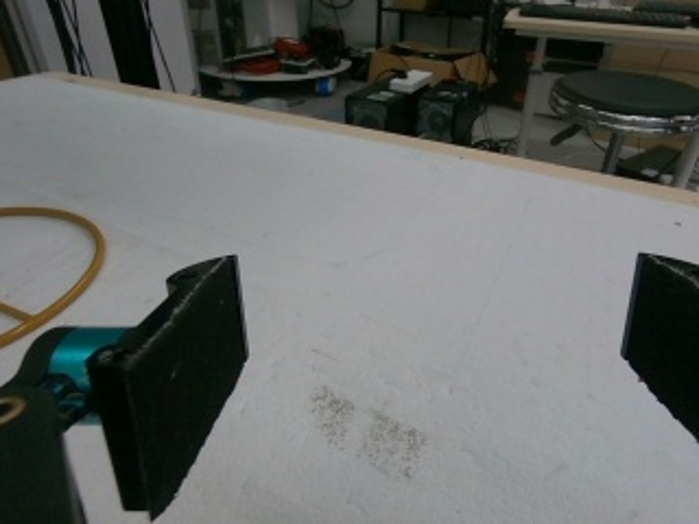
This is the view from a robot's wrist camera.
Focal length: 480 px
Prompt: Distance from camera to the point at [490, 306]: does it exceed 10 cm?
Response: Yes

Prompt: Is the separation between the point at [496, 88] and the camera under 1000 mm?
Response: No

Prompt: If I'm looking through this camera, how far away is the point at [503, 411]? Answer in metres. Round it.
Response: The range from the camera to the point at [503, 411] is 0.19 m.

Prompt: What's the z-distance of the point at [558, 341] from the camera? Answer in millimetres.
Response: Relative to the camera, the point at [558, 341] sits at a depth of 228 mm.

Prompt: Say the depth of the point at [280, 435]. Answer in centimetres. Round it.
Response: In camera coordinates, the point at [280, 435] has a depth of 19 cm.

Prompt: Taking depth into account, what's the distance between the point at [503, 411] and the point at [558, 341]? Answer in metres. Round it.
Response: The real-world distance between the point at [503, 411] and the point at [558, 341] is approximately 0.06 m.

